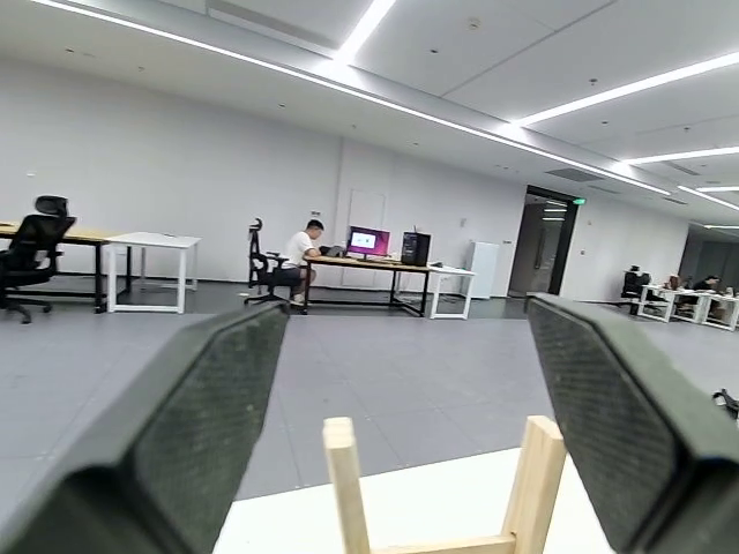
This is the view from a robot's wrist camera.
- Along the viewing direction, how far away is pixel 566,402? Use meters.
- Maybe 0.078 m.
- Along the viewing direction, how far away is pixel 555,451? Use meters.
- Maybe 0.254 m.
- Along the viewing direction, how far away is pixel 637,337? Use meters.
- Maybe 0.065 m.
